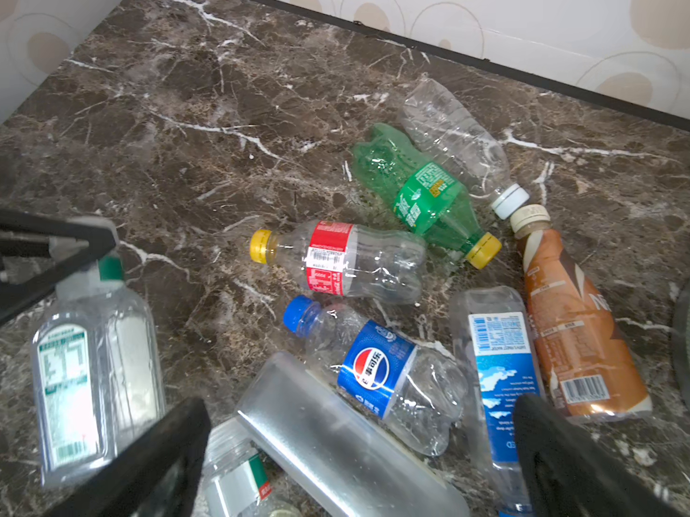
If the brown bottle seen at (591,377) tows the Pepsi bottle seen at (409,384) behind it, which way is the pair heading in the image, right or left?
Right
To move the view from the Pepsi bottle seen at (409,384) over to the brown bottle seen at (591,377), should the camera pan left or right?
Right
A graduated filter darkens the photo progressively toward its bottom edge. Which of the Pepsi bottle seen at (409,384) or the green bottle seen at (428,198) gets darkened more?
The Pepsi bottle
